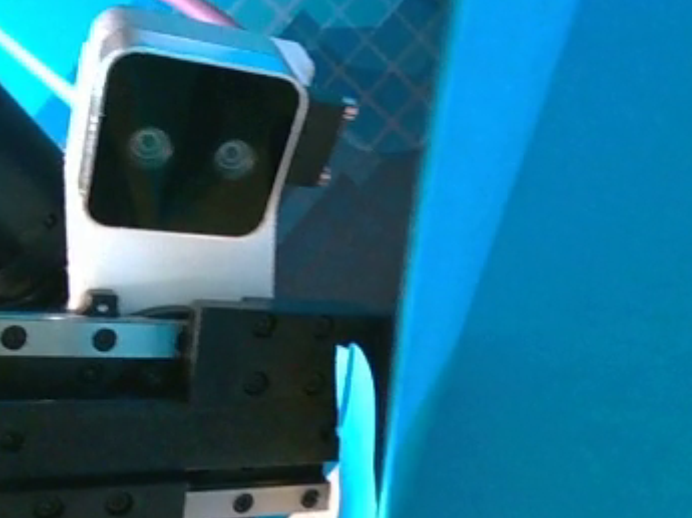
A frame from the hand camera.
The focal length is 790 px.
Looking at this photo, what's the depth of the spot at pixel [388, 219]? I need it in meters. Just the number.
0.797
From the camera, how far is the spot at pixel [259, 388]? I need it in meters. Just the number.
0.198
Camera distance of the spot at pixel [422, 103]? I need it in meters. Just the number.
0.777
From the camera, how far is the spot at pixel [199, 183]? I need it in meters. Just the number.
0.180
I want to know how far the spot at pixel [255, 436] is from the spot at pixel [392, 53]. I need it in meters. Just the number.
0.613
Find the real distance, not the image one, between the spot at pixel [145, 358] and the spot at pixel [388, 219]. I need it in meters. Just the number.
0.614
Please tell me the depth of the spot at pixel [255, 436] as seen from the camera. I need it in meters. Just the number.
0.200
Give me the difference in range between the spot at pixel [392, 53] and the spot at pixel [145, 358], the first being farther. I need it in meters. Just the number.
0.566
